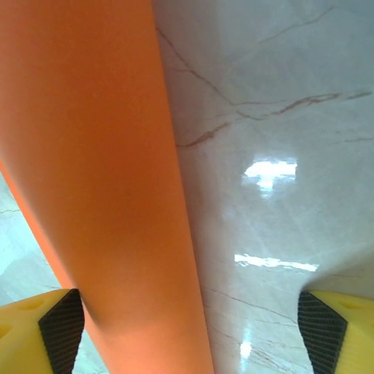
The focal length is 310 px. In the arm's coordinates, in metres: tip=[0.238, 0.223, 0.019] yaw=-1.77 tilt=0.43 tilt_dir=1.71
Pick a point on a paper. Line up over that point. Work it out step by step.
Paper: pixel (98, 156)
Where the gripper would land: (202, 280)
Offset right in the picture ≈ -0.020 m
Offset up in the picture ≈ 0.049 m
Picture right, in the arm's axes = (cos(yaw), sin(yaw)) = (cos(-1.77), sin(-1.77)) = (-0.198, -0.980)
Picture up, in the arm's axes = (-sin(yaw), cos(yaw)) = (0.980, -0.198)
Move = offset right · picture right + offset up · picture up = -0.020 · (-0.198, -0.980) + 0.049 · (0.980, -0.198) = (0.052, 0.010) m
Target = tip + move = (0.238, 0.223) + (0.052, 0.010) = (0.290, 0.233) m
Length of the move = √(0.052² + 0.010²) = 0.053 m
Lined up before the move (within 0.02 m)? 0.053 ≥ 0.02, so no
